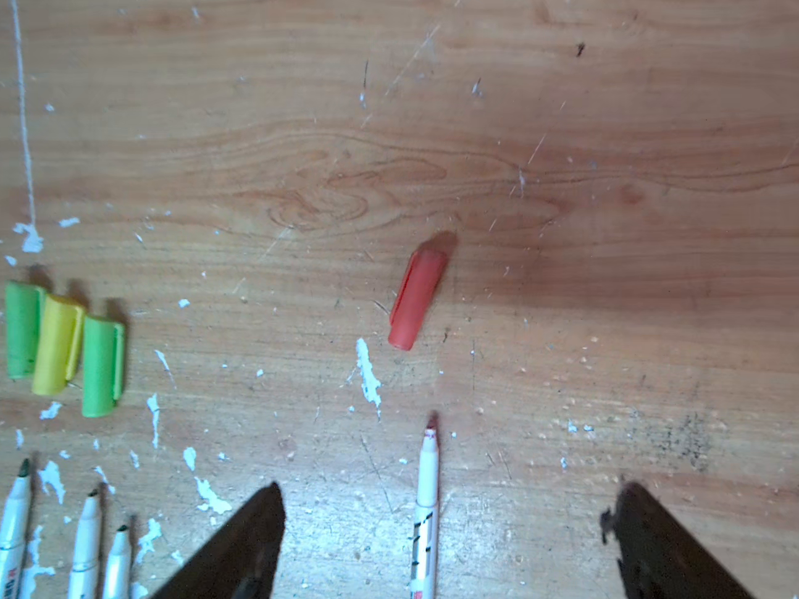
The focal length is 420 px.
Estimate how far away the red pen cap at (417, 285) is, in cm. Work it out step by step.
Physical size ≈ 4.1 cm
Edge pixels: (394, 345), (433, 249)
Size in the image = √((433 - 394)² + (345 - 249)²) = 104 px
Depth = focal length · physical size / size in the image = 420 · 4.1 / 104 = 16.6 cm
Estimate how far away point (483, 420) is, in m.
0.180
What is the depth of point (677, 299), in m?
0.175
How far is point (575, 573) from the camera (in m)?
0.176
